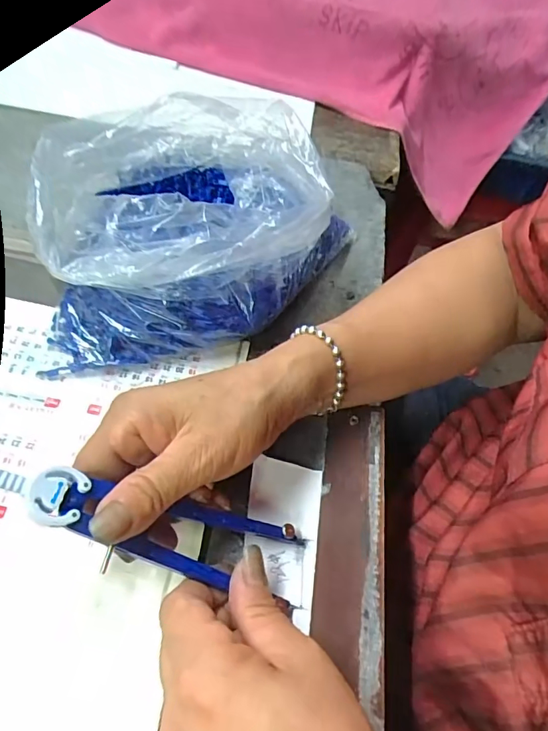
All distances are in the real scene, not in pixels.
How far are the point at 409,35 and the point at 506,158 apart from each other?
0.21 meters

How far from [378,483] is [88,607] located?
0.17 m

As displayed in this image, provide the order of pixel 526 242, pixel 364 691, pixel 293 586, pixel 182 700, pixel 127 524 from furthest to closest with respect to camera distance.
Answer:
1. pixel 526 242
2. pixel 293 586
3. pixel 364 691
4. pixel 127 524
5. pixel 182 700

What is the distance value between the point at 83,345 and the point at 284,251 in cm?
14.7

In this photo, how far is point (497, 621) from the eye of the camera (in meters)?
0.22

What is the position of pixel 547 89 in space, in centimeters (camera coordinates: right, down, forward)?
(36.8, -37.1, 63.3)

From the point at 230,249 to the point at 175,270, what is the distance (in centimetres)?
3.5

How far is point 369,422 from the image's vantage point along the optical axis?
307 mm

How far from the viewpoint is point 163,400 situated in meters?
0.22

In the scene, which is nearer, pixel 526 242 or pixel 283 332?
pixel 526 242

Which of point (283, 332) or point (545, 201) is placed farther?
point (283, 332)

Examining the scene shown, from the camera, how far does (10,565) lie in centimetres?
24.7

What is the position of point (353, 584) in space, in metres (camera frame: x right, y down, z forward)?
(0.042, 0.117, 0.252)

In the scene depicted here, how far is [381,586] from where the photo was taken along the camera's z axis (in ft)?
0.82

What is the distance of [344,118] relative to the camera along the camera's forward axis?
54.9 centimetres

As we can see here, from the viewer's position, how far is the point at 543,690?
0.640ft

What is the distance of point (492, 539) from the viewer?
0.22 meters

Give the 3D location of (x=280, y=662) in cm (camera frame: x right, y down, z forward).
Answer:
(0.3, 11.8, 18.8)

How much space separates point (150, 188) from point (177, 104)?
0.207 ft

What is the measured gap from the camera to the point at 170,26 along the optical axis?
604 mm

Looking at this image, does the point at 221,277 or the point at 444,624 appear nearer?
the point at 444,624

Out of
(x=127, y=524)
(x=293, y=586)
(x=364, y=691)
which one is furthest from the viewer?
(x=293, y=586)

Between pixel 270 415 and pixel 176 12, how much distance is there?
61.3 centimetres
